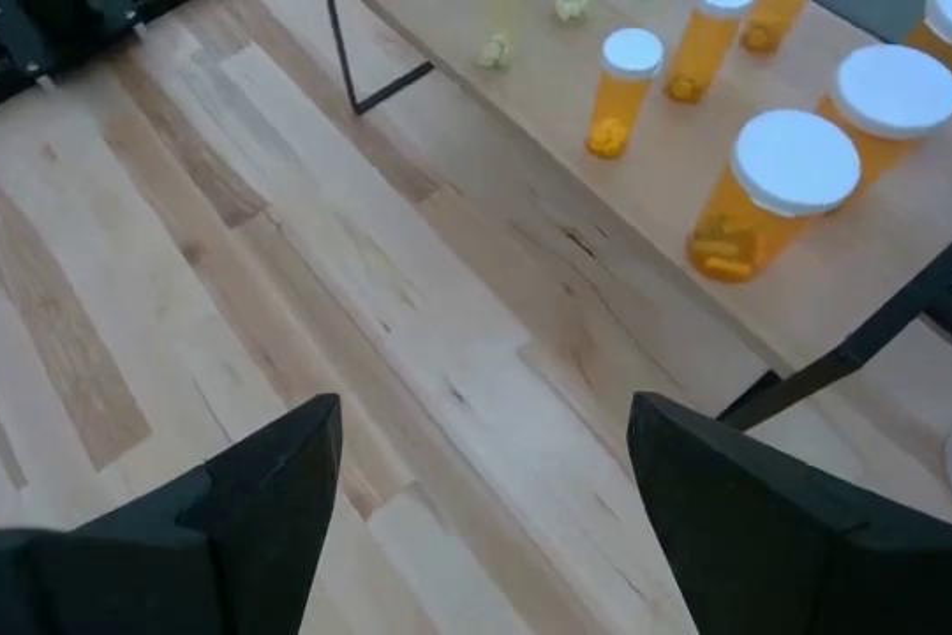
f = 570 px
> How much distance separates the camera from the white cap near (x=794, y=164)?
About 21.3 centimetres.
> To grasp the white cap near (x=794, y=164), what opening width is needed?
About 4.6 centimetres.
